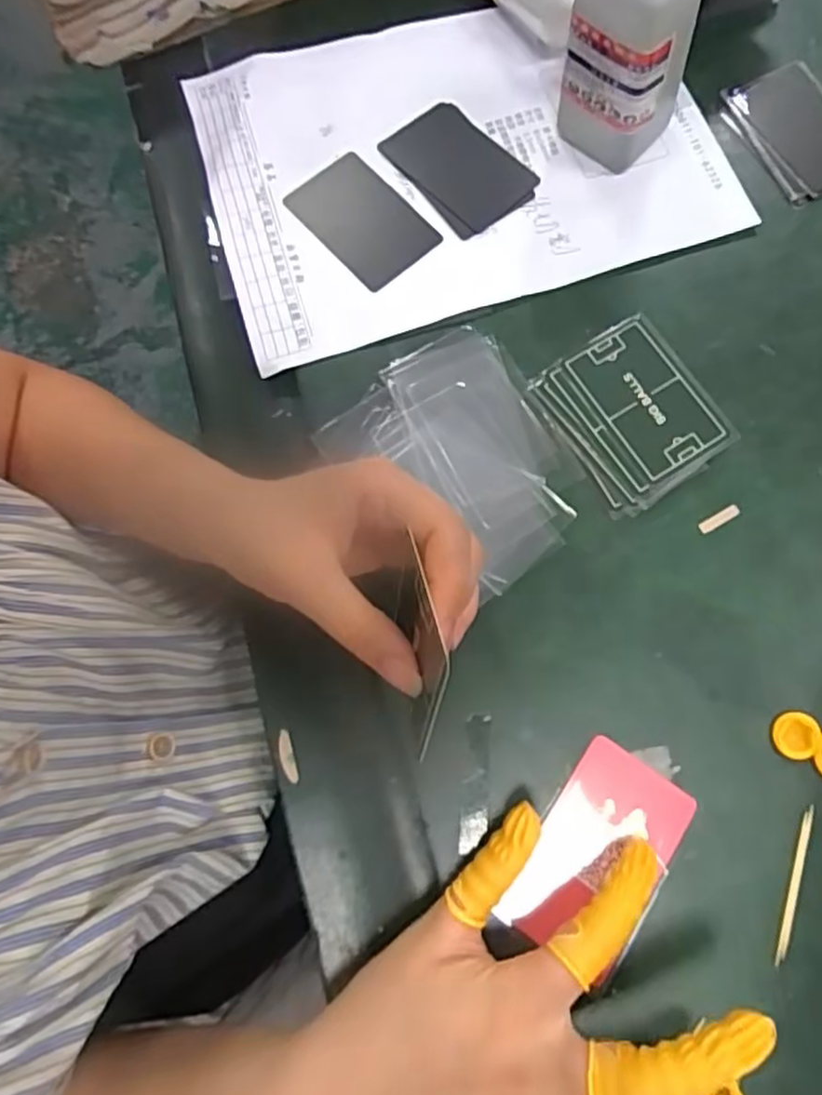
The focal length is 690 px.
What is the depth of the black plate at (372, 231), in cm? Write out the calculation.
Opposite edges: (316, 174), (409, 268)
Physical size ≈ 7.7 cm
Apparent size = √((409 - 316)² + (268 - 174)²) = 132 px
Depth = focal length · physical size / apparent size = 690 · 7.7 / 132 = 40.2 cm
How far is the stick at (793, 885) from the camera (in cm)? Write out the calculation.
Opposite edges: (810, 806), (778, 967)
Physical size ≈ 7.2 cm
Apparent size = √((810 - 778)² + (967 - 806)²) = 164 px
Depth = focal length · physical size / apparent size = 690 · 7.2 / 164 = 30.3 cm
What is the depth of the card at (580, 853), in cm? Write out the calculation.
Opposite edges: (641, 755), (537, 945)
Physical size ≈ 9.6 cm
Apparent size = √((641 - 537)² + (945 - 755)²) = 217 px
Depth = focal length · physical size / apparent size = 690 · 9.6 / 217 = 30.5 cm
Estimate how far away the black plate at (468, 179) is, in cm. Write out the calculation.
Opposite edges: (415, 118), (507, 216)
Physical size ≈ 8.0 cm
Apparent size = √((507 - 415)² + (216 - 118)²) = 134 px
Depth = focal length · physical size / apparent size = 690 · 8.0 / 134 = 41.2 cm
